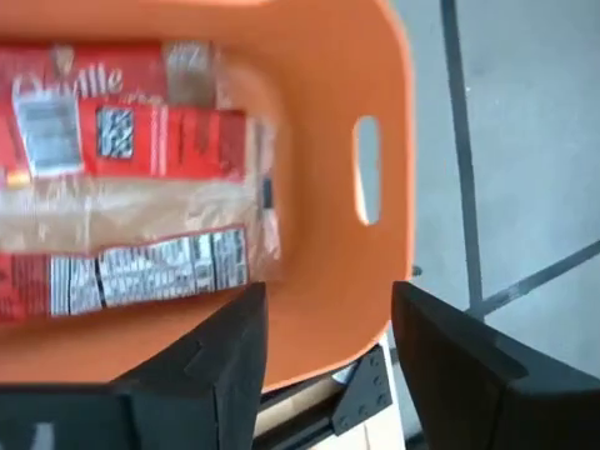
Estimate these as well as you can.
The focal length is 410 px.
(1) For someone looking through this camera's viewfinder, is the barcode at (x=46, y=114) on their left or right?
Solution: Left
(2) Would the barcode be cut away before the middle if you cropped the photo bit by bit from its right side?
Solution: No
